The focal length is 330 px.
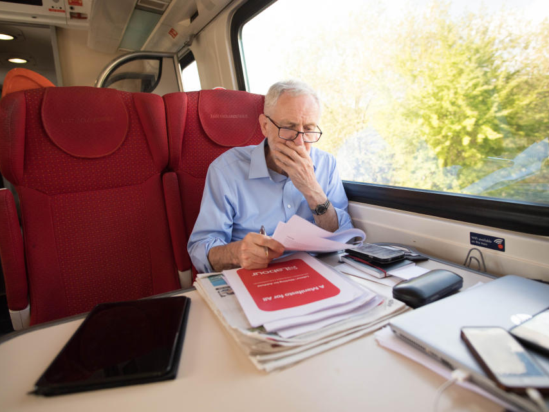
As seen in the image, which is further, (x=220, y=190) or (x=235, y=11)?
(x=235, y=11)

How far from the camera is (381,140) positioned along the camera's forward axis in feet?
5.08

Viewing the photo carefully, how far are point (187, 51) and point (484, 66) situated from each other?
10.3ft

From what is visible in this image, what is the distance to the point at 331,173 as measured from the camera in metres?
1.63

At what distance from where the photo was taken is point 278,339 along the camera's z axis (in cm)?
61

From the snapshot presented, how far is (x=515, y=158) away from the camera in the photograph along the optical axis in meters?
1.02

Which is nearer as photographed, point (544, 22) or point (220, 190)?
point (544, 22)

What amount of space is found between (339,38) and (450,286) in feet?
4.78

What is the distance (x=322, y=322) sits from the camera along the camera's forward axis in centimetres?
68

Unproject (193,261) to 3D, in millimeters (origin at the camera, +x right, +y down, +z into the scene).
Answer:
(-316, 218, 1304)

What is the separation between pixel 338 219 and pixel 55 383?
46.1 inches

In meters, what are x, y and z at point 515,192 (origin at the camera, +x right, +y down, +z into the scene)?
(0.77, -0.04, 1.03)

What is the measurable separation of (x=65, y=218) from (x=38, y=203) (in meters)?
0.11

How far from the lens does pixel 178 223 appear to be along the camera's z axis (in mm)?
1490

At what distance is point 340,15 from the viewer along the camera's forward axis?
1722 mm

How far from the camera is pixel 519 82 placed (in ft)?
3.25

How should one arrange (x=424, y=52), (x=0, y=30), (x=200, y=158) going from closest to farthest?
(x=424, y=52) → (x=200, y=158) → (x=0, y=30)

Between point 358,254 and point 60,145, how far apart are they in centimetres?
122

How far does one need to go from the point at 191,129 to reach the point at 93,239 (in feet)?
2.12

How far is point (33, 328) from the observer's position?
0.77 m

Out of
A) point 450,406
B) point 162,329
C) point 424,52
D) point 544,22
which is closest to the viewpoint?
point 450,406

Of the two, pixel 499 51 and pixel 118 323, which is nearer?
pixel 118 323

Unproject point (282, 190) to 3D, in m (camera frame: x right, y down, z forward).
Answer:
(0.04, -0.07, 1.50)
